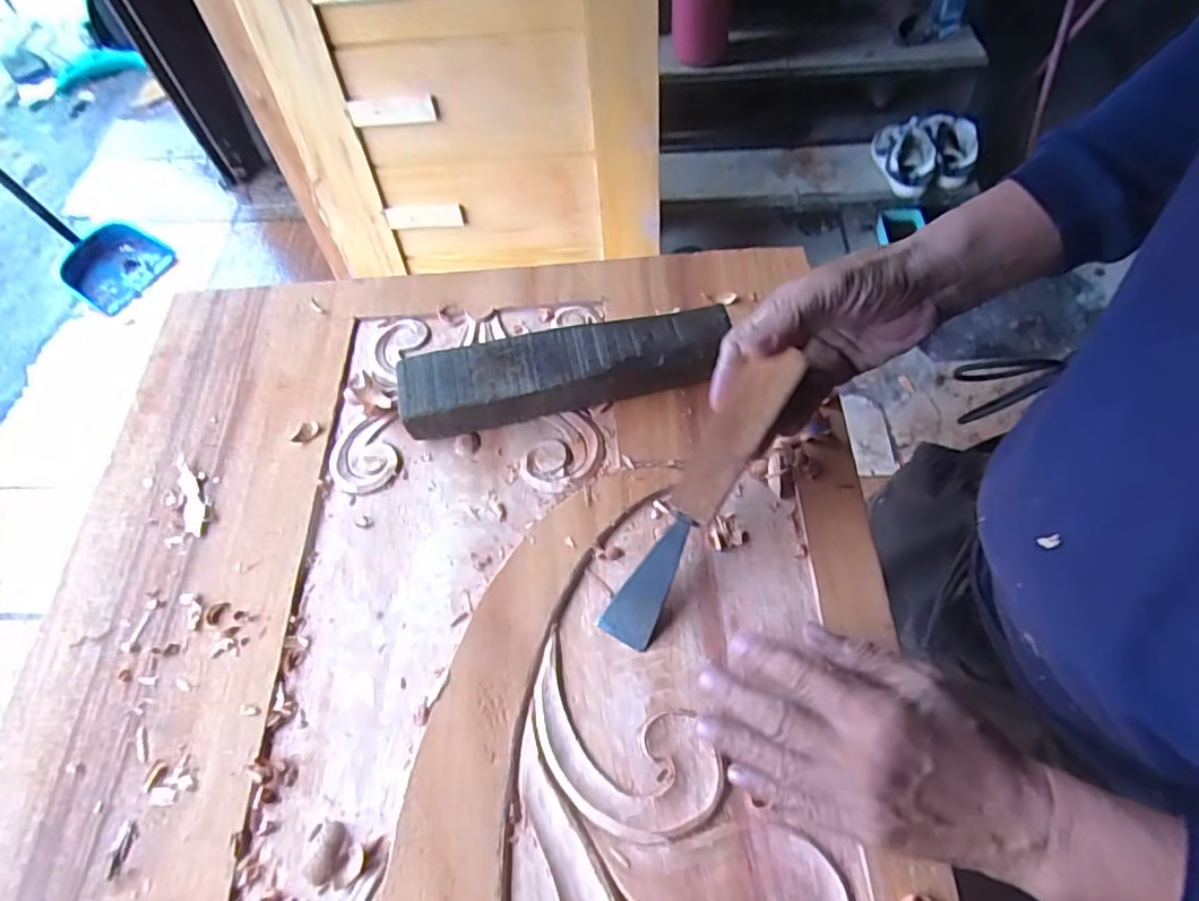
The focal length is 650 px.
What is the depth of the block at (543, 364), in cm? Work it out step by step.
Endpoints: (397, 397), (729, 331)
Real size ≈ 26.6 cm
Size in the image = √((729 − 397)² + (397 − 331)²) = 338 px
Depth = focal length × real size ÷ size in the image = 650 × 26.6 ÷ 338 = 51.2 cm
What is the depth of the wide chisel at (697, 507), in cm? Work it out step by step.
Endpoints: (790, 349), (615, 640)
Real size ≈ 22.2 cm
Size in the image = √((790 − 615)² + (640 − 349)²) = 340 px
Depth = focal length × real size ÷ size in the image = 650 × 22.2 ÷ 340 = 42.4 cm
